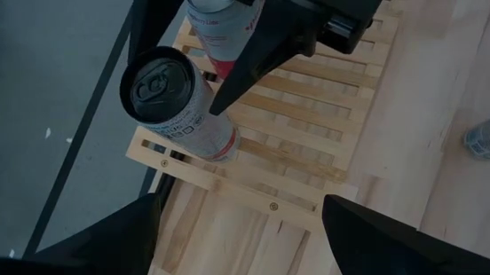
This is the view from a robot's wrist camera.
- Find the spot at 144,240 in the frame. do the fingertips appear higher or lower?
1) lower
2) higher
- 2)
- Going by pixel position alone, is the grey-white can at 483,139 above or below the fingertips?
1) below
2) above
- 2)
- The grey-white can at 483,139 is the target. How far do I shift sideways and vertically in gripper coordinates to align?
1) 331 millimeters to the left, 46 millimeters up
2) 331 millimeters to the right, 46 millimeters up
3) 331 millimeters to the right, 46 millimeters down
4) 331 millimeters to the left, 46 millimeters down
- 3)
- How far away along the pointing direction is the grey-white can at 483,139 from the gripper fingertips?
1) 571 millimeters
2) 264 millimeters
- 2)
